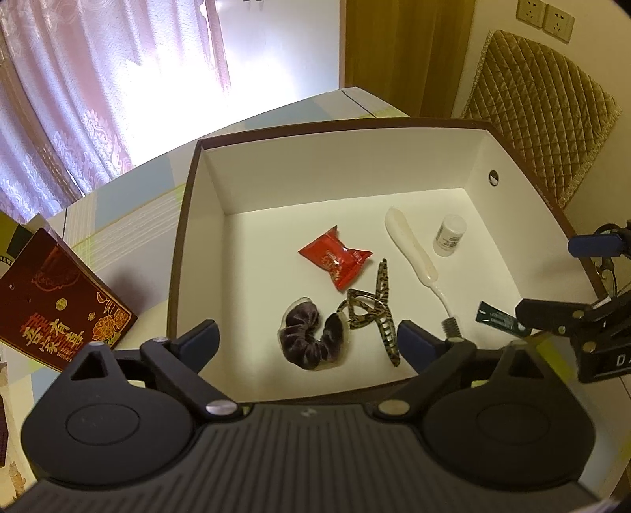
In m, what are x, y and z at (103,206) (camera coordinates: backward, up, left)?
(-0.388, 0.074, 0.332)

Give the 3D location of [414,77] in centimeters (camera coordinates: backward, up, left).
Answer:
(-64.6, 46.5, -28.3)

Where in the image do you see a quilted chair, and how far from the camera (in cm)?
[540,110], 52.2 cm

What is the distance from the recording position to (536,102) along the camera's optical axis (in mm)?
520

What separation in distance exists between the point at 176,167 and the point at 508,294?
1.658 feet

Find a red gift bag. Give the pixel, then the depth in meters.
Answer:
(59, 307), 0.177 meters

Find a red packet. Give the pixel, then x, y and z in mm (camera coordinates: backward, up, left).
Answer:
(335, 260), at (-291, -9, -26)

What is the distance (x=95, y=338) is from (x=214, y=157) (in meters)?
0.225

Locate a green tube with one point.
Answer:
(498,317)

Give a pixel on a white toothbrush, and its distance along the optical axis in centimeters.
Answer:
(411,248), 31.4 centimeters

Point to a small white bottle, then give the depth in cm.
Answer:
(449, 236), 28.7 cm

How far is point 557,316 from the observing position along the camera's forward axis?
0.374ft

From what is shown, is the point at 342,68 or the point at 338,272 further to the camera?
the point at 342,68

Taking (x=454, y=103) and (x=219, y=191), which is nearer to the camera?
(x=219, y=191)

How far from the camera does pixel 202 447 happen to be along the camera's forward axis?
0.149 feet

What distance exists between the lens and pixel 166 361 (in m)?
0.079

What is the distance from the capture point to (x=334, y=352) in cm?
22.6

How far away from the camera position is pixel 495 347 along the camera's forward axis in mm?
250

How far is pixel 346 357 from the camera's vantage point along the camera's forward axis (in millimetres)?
258

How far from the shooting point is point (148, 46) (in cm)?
83.8

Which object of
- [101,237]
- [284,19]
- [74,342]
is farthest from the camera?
[284,19]

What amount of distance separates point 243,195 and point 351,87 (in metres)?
0.405

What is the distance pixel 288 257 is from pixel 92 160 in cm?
125.1
